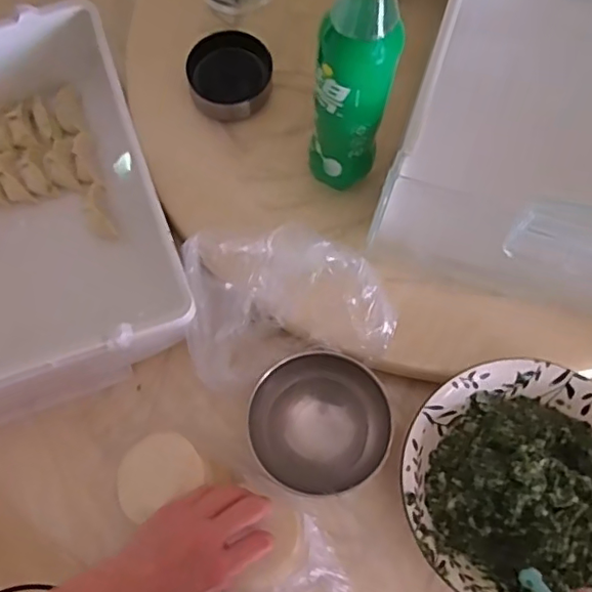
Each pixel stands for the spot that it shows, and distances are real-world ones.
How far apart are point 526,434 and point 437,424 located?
0.242ft

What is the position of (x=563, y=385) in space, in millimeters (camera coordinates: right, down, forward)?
(232, 79, 516)

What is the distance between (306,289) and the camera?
52.1 cm

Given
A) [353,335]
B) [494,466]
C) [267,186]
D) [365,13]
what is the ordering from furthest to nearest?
[267,186] > [353,335] > [494,466] > [365,13]

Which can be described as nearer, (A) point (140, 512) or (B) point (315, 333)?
(A) point (140, 512)

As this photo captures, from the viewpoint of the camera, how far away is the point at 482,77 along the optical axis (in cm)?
62.6

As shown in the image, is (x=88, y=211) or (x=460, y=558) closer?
(x=460, y=558)

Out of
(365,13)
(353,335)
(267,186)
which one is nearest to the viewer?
(365,13)

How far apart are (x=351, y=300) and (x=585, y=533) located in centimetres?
26.8

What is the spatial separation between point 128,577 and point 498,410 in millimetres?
341

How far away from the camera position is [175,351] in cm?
56.6

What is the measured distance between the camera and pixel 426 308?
1.832ft

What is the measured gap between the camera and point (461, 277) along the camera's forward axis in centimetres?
56.7

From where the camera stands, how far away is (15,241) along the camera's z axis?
0.587 metres

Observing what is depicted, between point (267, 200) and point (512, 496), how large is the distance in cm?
34.6

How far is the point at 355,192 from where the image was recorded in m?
0.595

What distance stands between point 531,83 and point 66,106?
488 millimetres

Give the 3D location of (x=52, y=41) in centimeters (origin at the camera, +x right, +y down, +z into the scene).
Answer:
(-22.8, -23.6, 56.3)

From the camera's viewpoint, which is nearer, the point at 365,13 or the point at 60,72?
the point at 365,13

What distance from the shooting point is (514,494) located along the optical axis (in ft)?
1.532

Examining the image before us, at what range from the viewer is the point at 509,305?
1.821ft

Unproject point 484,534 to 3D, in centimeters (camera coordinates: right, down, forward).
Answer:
(15.7, 19.9, 47.9)

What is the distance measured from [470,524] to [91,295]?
407mm
